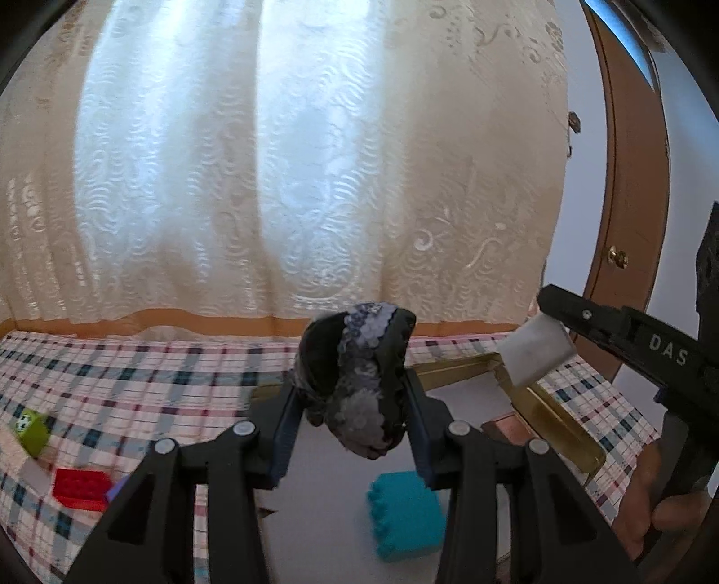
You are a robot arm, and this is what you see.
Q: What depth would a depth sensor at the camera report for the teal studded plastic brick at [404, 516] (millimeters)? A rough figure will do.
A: 136 millimeters
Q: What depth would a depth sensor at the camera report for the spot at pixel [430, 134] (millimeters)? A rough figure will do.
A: 280 millimeters
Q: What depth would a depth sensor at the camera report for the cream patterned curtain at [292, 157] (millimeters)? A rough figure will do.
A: 268 millimeters
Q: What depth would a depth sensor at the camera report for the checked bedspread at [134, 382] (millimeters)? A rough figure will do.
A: 245 millimeters
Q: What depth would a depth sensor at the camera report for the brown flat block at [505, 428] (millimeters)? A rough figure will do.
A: 223 millimeters
